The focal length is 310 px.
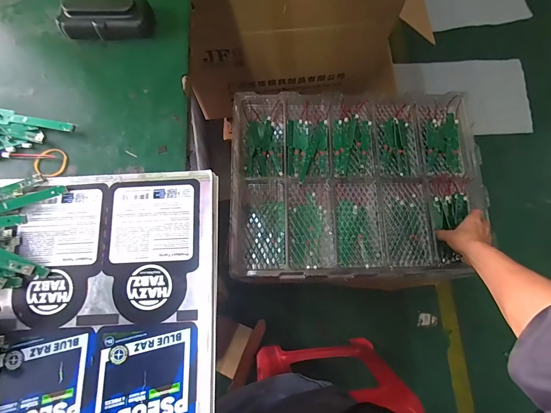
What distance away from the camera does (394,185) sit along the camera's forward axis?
0.68 metres

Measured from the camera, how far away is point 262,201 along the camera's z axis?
2.251 feet

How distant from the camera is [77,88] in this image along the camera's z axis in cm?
38.9

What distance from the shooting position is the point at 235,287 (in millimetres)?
1002

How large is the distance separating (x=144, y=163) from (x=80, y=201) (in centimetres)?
7.5

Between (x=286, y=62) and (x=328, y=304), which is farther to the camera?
(x=328, y=304)

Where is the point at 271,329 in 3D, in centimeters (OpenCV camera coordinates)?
(-1.2, 40.9, 99.3)

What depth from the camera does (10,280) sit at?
0.977 feet

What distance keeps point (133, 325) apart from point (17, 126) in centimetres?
26.4

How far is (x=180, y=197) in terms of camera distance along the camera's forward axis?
32.3cm

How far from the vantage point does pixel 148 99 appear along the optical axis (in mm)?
380

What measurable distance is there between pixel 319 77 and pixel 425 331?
2.946ft

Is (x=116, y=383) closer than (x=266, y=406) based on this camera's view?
Yes

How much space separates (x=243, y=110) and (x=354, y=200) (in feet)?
1.09

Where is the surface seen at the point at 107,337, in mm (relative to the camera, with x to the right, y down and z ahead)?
(-158, 124, 289)

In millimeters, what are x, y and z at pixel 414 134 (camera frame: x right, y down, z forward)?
(330, -168, 723)

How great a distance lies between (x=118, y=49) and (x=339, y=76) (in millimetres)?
675

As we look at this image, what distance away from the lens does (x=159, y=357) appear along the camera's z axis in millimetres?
280

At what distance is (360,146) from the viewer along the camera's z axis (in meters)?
0.71

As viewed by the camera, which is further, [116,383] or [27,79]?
[27,79]

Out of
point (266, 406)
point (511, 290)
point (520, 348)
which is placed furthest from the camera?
point (266, 406)

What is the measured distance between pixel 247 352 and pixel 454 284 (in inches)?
29.11

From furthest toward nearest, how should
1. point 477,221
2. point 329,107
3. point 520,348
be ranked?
point 329,107, point 477,221, point 520,348
